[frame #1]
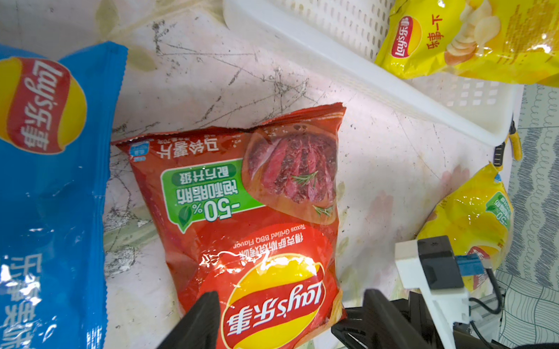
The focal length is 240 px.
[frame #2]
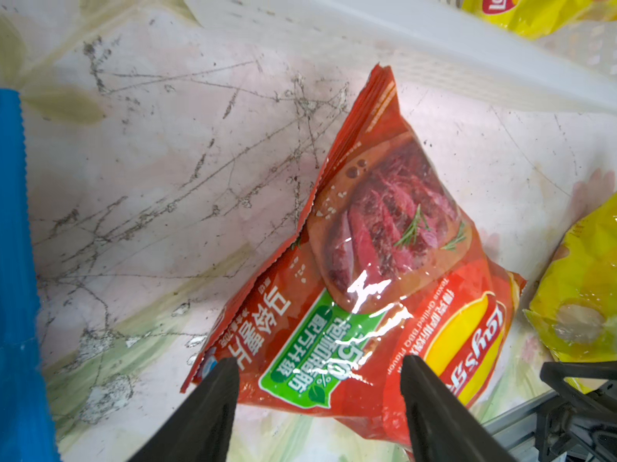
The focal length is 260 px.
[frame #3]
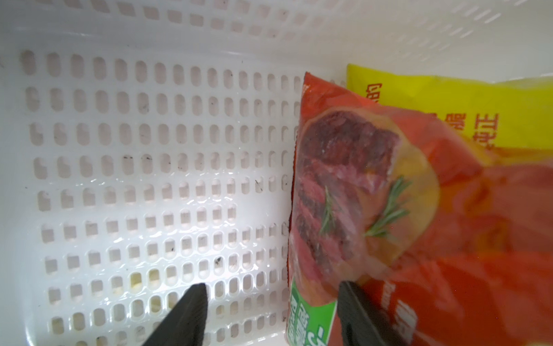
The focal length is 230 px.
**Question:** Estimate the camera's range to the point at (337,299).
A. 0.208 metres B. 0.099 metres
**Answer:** B. 0.099 metres

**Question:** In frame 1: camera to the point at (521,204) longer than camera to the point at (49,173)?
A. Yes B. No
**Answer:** A. Yes

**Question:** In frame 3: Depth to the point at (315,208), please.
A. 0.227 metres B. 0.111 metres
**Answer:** B. 0.111 metres

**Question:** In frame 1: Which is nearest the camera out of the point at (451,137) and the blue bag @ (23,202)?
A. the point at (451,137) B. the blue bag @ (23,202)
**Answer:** B. the blue bag @ (23,202)

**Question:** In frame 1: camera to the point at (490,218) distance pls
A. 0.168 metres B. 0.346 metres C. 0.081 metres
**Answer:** B. 0.346 metres

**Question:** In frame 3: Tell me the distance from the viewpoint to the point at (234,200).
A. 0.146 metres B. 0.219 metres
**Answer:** A. 0.146 metres

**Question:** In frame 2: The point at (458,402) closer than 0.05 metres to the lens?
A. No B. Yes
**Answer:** A. No

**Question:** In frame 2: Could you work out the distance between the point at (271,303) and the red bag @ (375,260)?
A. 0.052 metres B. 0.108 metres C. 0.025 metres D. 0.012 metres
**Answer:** A. 0.052 metres

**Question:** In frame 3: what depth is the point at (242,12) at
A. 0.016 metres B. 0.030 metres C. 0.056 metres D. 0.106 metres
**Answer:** D. 0.106 metres

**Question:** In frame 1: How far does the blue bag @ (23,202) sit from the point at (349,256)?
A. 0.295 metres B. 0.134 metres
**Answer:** A. 0.295 metres

